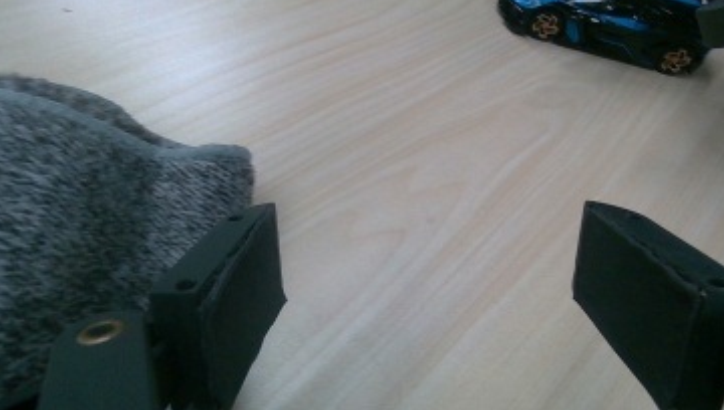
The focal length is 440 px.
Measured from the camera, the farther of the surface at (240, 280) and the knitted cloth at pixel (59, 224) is the knitted cloth at pixel (59, 224).
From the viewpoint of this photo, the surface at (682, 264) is 6.7 cm away.
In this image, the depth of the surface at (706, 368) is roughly 6.4 cm.
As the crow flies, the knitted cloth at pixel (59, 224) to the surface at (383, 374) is 11.1 cm.
